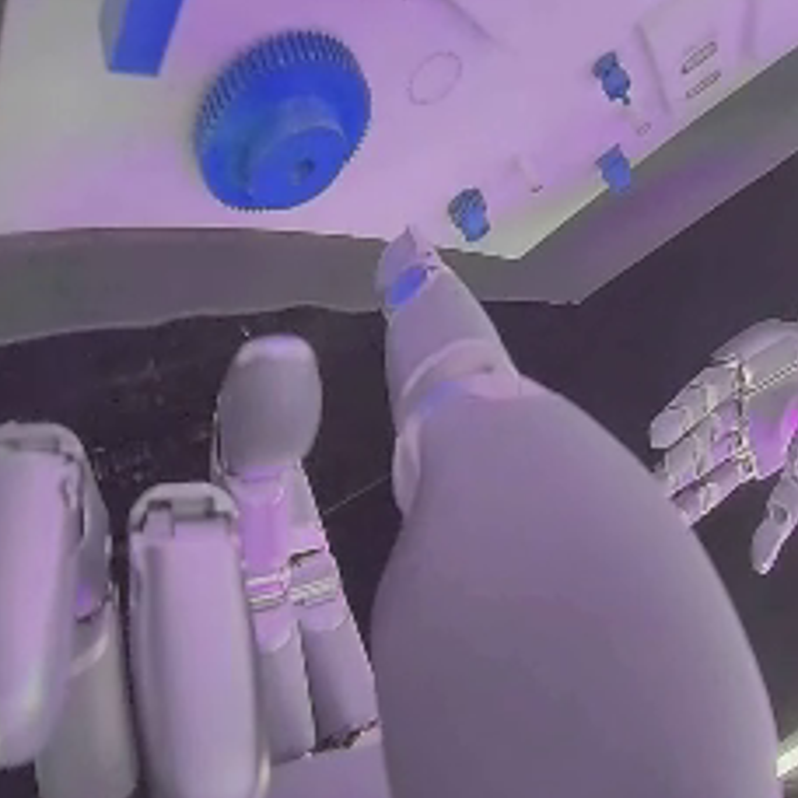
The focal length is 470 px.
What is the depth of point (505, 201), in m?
0.304
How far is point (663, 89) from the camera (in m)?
0.224
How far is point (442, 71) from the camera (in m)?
0.165
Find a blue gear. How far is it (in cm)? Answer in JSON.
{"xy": [288, 117], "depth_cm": 12.7}
